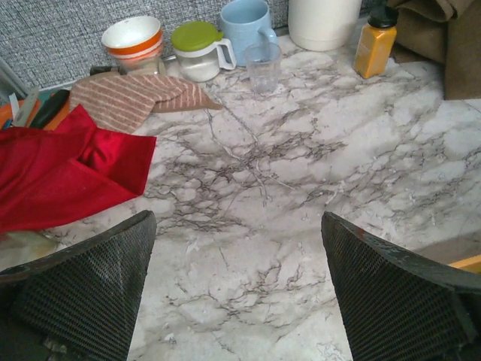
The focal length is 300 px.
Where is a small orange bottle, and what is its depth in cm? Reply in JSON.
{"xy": [378, 34], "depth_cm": 45.9}
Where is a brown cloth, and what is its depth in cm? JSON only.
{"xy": [119, 101], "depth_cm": 50.6}
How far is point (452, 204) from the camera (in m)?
0.384
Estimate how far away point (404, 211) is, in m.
0.386
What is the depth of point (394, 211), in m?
0.388
